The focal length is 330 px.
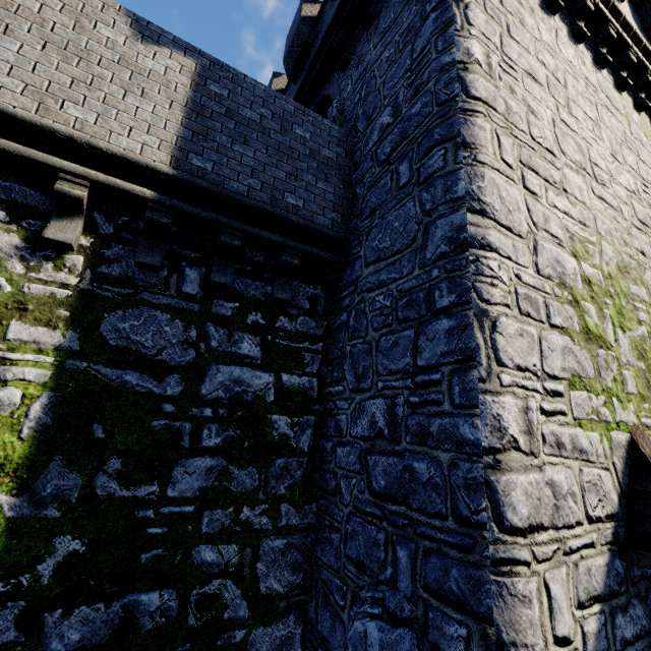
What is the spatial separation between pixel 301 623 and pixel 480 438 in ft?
12.7

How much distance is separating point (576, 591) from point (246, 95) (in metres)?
7.75

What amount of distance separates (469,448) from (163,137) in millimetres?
5551

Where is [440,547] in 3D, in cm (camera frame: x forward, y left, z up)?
(297, -106, -203)

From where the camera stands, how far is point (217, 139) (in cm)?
509

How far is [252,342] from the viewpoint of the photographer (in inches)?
202

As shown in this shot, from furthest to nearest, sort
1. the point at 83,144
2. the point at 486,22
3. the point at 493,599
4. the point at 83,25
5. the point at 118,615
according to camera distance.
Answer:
the point at 486,22 → the point at 83,25 → the point at 83,144 → the point at 118,615 → the point at 493,599

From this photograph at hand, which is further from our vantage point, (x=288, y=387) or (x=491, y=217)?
(x=288, y=387)

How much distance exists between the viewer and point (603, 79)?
7.41 meters

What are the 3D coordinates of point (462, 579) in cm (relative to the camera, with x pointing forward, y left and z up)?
(277, -116, -216)

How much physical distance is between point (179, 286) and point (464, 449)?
13.9ft

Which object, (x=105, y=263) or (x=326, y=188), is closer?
(x=105, y=263)

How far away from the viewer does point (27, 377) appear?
12.3 feet

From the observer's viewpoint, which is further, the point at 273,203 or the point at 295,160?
the point at 295,160

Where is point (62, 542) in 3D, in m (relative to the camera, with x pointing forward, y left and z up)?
(3.57, 2.88, -2.38)

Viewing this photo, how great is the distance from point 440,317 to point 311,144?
4.36m

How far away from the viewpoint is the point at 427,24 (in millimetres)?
5051

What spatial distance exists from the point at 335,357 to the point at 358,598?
10.3 ft

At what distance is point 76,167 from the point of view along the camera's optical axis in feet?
13.5

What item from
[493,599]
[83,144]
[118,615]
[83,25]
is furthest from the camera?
[83,25]

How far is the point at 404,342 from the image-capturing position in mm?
4000

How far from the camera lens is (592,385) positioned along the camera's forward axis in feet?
12.9

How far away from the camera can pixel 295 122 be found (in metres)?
5.95
